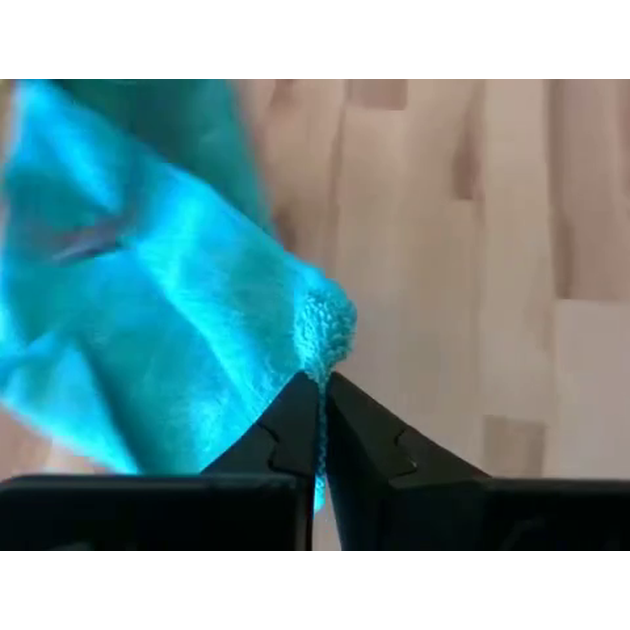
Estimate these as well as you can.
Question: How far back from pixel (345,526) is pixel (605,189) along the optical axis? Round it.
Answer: Around 19 centimetres deeper.

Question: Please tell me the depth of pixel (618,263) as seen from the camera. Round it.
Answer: 26 centimetres, roughly.

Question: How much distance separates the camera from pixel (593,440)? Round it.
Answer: Looks like 23 centimetres.

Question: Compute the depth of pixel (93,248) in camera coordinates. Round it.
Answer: I'd estimate 24 centimetres.

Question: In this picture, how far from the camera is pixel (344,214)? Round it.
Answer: Close to 26 centimetres.

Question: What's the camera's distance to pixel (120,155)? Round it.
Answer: About 25 centimetres from the camera.

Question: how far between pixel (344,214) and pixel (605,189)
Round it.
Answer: Just about 16 centimetres.

